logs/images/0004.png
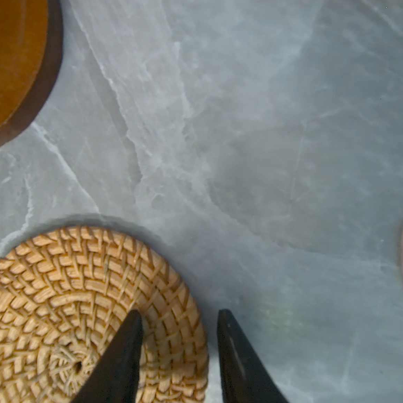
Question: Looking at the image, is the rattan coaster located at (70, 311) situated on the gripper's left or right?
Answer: left

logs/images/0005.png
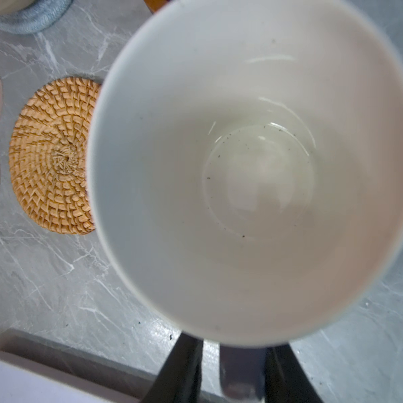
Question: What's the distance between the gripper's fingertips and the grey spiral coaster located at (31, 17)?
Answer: approximately 247 millimeters

